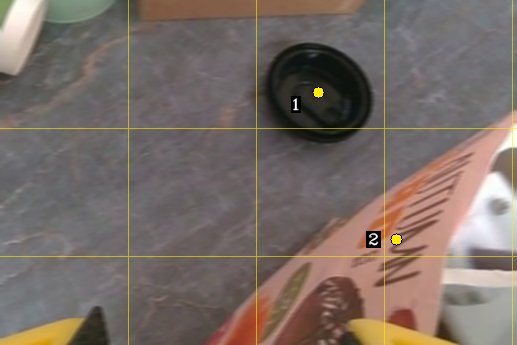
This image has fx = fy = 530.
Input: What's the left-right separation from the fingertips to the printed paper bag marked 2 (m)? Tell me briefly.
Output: Close to 0.051 m to the right.
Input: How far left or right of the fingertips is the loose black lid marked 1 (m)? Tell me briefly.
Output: 0.081 m to the right to line up with the loose black lid marked 1.
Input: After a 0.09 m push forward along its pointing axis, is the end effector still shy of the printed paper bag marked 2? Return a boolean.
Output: false
